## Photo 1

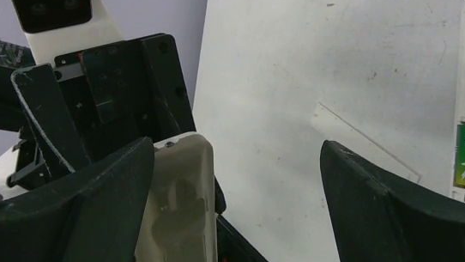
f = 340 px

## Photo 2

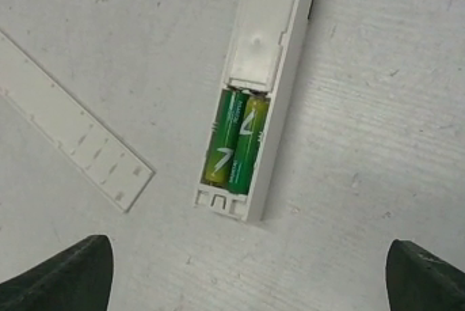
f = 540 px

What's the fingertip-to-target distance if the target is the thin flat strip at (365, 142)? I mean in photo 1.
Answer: 22.7 centimeters.
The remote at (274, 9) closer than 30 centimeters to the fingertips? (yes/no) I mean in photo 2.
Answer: Yes.
